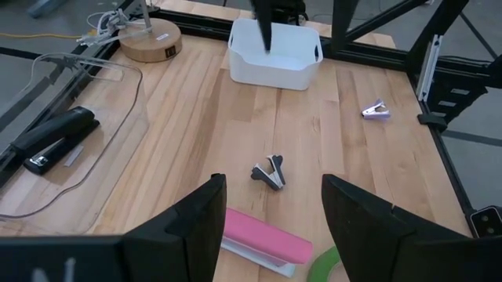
> If the centre marker had to be moved to sit on the black stapler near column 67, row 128, should the marker go left or right?
Left
> If the picture loses rows of pixels from its bottom, does the black stapler outlast the dark stapler remover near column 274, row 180?
Yes
> After the wrist spins the camera 180 degrees about its viewing axis, where does the black stapler appear, right or left?
Right
